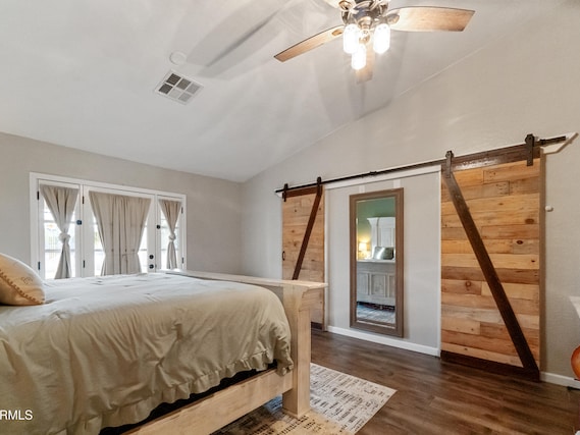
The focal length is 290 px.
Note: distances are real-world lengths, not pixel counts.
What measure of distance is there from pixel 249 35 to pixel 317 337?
361 cm

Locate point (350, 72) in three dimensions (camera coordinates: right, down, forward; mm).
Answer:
(662, -1593, 3157)

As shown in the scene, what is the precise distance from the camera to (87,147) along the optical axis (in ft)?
11.6

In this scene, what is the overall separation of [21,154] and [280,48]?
3.07 metres

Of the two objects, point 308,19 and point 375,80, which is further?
point 375,80

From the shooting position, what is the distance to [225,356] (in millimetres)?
1656

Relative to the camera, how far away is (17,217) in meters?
3.08

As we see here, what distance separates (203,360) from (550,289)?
124 inches

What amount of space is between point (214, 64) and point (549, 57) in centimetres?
324

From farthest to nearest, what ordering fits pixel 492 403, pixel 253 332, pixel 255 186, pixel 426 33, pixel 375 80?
pixel 255 186, pixel 375 80, pixel 426 33, pixel 492 403, pixel 253 332

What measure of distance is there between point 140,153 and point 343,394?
3766 millimetres

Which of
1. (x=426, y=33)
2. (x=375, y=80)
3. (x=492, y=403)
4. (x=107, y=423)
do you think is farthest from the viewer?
(x=375, y=80)

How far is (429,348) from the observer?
10.9ft

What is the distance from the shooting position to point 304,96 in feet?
11.2

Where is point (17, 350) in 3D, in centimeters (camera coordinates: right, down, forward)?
(-99, 49, 102)

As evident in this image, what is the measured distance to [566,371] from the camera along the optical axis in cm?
264

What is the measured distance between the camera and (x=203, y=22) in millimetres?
2271

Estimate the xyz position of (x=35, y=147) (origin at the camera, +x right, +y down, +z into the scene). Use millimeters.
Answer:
(-2924, -805, 3228)

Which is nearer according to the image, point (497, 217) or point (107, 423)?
point (107, 423)

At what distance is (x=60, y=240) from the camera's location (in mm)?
3381

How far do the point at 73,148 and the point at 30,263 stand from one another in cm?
144

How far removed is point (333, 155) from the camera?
4289mm

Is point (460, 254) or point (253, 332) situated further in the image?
point (460, 254)
